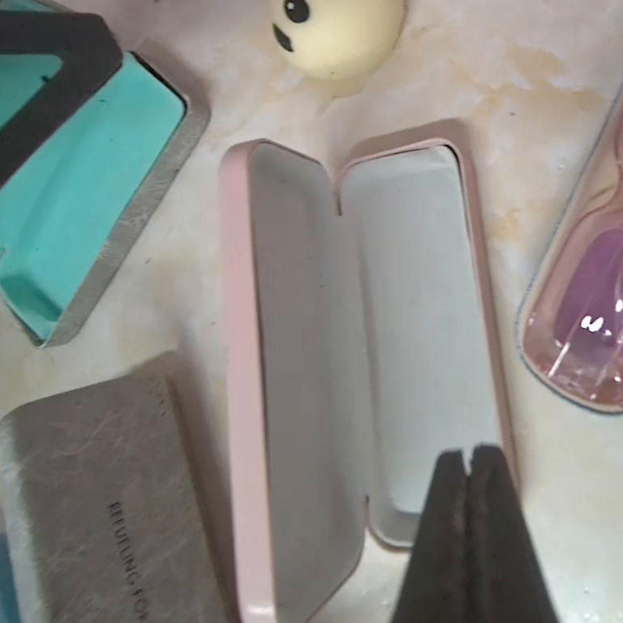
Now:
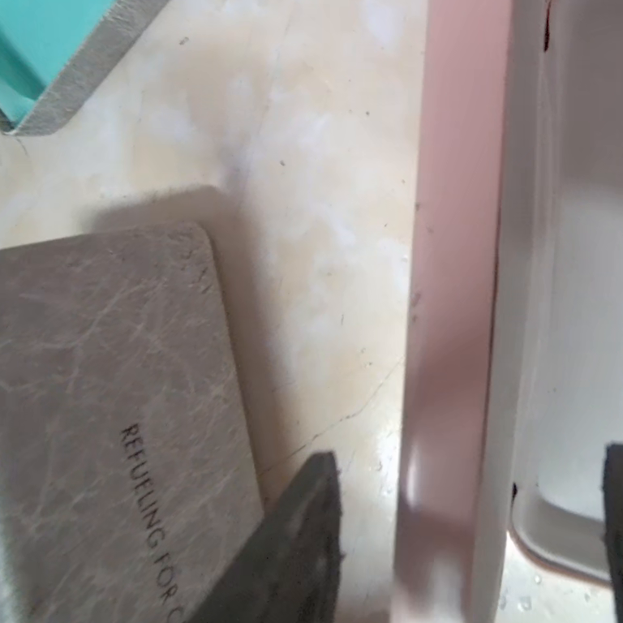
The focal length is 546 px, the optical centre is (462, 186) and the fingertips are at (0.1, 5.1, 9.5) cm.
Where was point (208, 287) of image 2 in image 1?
[165, 412]
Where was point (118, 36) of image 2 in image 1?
[107, 267]
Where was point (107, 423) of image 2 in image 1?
[99, 500]
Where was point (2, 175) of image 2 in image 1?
[35, 381]
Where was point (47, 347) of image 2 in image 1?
[62, 454]
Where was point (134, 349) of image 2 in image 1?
[116, 453]
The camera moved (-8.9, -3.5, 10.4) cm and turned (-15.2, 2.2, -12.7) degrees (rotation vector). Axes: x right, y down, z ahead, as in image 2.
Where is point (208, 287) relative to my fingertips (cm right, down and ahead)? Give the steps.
Same point in image 1: (165, 412)
Lens distortion: small, but non-square pixels can throw off triangulation
Estimated depth ~ 17.6 cm
Right of the camera ~ -8.2 cm
Down from the camera ~ 3.0 cm
From the fingertips = (right, down, depth) - fingertips = (-8.2, 3.0, 17.6) - (0.1, 5.1, 9.5) = (-8.3, -2.1, 8.1) cm
Is that point where the fingertips would close? no
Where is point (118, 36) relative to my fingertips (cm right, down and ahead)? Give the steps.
Same point in image 1: (107, 267)
Lens distortion: small
Without the rotation = (107, 267) rotated by (15.2, -2.2, 12.7) degrees = (77, 37)
Parallax in x = 77 - 118 = -41 px
Pixels from centre = 77 - 462 = -385 px
Depth = (focal length * move right - pixels from centre * move ahead) / parallax = (546 * (-8.9) - (-385) * 10.4) / (-41) = (-4859.4 - (-4004)) / (-41) = -855.4 / (-41) = 20.9 cm
Right of the camera ~ -13.2 cm
Down from the camera ~ -5.4 cm
From the fingertips = (right, down, depth) - fingertips = (-13.2, -5.4, 20.9) - (0.1, 5.1, 9.5) = (-13.3, -10.5, 11.4) cm
Is that point where the fingertips would close? no
